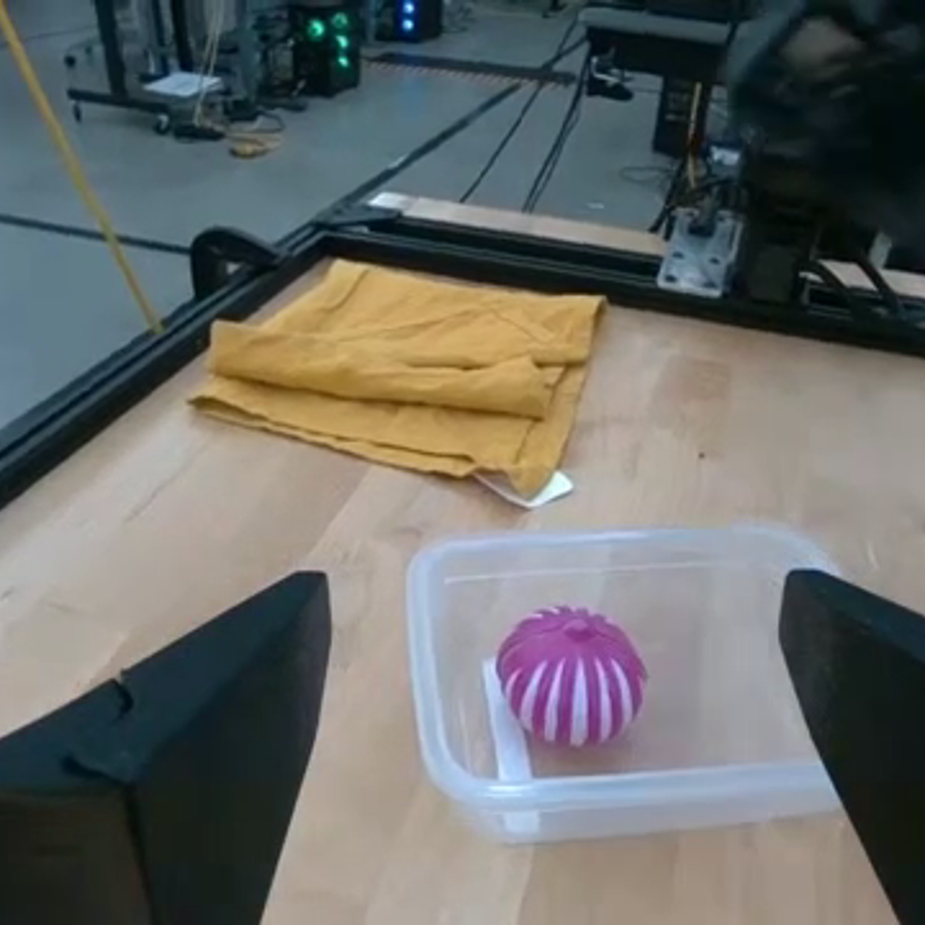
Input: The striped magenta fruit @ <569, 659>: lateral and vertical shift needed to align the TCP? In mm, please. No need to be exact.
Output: right 19 mm, then down 114 mm
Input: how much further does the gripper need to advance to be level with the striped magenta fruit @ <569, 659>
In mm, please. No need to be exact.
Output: 167 mm
